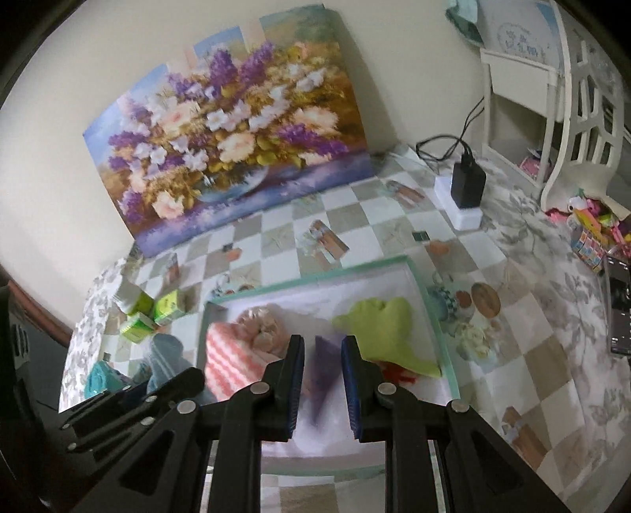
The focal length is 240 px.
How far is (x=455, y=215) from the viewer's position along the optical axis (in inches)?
12.89

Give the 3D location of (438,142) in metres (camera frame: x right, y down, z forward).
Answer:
(0.292, -0.334, 0.478)

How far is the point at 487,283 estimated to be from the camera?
26.9cm

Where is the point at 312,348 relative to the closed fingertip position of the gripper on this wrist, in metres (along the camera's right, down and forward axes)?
(-0.009, 0.048, 0.151)

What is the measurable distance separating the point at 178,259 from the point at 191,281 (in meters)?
0.10

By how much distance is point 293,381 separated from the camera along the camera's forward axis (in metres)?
0.09

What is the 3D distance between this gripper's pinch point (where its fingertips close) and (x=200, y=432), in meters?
0.08

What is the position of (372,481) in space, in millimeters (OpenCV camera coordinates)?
(53, 204, 175)

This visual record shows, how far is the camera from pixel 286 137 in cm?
39.8

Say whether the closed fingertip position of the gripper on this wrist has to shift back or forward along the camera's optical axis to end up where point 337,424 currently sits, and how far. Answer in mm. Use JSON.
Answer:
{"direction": "forward", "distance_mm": 93}

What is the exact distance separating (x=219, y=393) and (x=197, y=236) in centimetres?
39.8

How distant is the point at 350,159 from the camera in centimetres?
43.5

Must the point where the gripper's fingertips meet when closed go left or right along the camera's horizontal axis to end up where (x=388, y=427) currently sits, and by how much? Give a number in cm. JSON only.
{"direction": "right", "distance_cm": 2.0}

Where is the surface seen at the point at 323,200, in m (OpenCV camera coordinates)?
(0.007, -0.148, 0.448)

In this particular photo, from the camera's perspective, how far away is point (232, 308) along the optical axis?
1.134 feet

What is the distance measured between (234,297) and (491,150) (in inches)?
26.51

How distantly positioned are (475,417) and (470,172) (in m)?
0.32

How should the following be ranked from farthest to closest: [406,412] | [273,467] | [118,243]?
[118,243]
[273,467]
[406,412]

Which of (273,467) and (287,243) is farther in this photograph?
(287,243)

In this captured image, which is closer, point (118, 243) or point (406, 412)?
point (406, 412)

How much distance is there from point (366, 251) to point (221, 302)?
0.747 ft

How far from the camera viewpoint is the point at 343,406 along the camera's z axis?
0.23 metres

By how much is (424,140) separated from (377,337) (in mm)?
507

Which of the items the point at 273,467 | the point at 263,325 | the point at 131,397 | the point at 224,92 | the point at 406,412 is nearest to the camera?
the point at 406,412

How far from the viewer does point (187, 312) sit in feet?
1.23

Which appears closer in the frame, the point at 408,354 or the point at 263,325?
the point at 408,354

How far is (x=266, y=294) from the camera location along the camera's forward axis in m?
0.33
